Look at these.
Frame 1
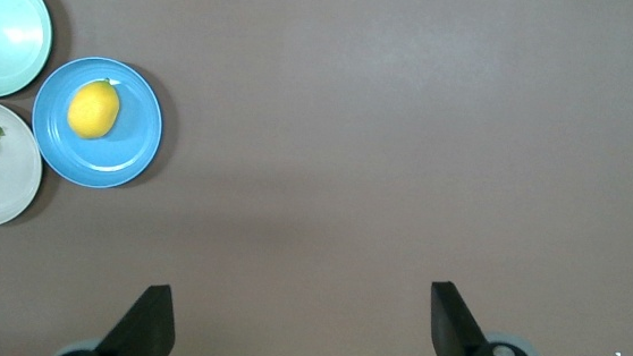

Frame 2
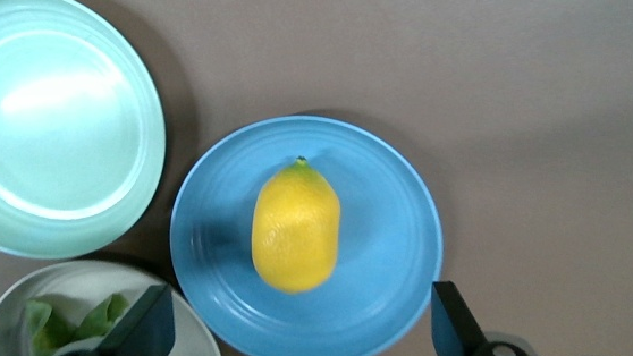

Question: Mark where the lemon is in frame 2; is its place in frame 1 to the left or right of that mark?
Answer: left

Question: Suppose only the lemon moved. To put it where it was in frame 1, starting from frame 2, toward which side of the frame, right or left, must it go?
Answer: left

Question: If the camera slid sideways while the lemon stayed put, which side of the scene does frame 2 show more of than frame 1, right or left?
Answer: left

